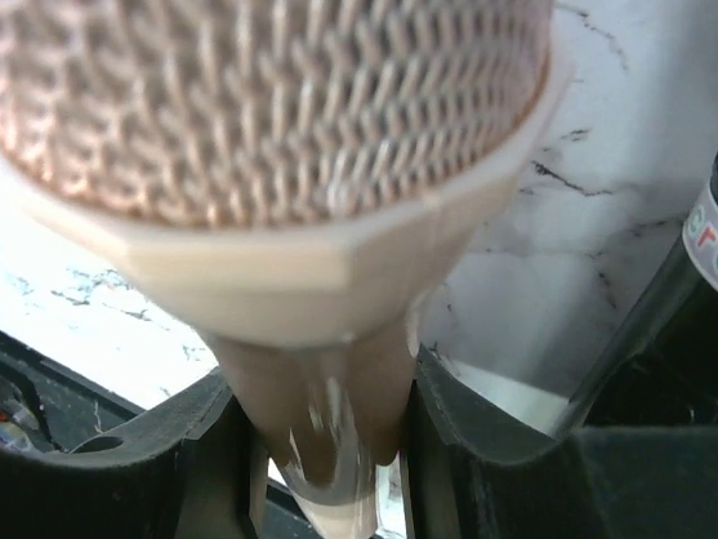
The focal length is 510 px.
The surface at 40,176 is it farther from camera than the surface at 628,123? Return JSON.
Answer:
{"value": false}
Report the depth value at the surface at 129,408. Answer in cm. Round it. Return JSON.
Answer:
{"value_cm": 29}
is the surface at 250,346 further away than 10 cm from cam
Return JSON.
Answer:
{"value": false}
